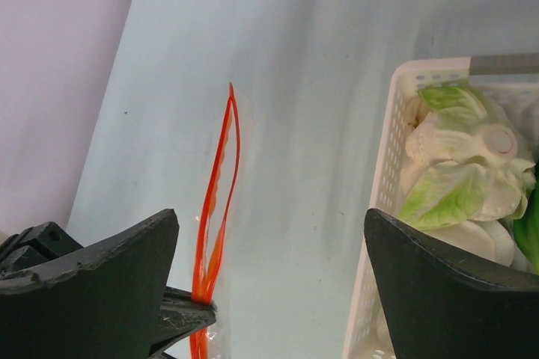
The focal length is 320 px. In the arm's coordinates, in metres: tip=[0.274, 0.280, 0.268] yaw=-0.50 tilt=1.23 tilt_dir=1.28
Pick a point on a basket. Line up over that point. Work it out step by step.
Basket: at (529, 81)
Spot straight below the gripper: (384, 251)
Offset right in the picture ≈ 0.149 m
Offset up in the picture ≈ 0.137 m
Picture right, in the arm's axes = (cos(yaw), sin(yaw)) = (cos(-0.50), sin(-0.50)) = (0.878, -0.479)
Picture up, in the arm's axes = (-sin(yaw), cos(yaw)) = (0.479, 0.878)
Move = offset right · picture right + offset up · picture up = 0.149 · (0.878, -0.479) + 0.137 · (0.479, 0.878) = (0.196, 0.049) m
Goal = tip + move = (0.274, 0.280) + (0.196, 0.049) = (0.470, 0.329) m
Distance to move = √(0.196² + 0.049²) = 0.202 m
Lined up already (within 0.02 m)? 0.202 ≥ 0.02, so no
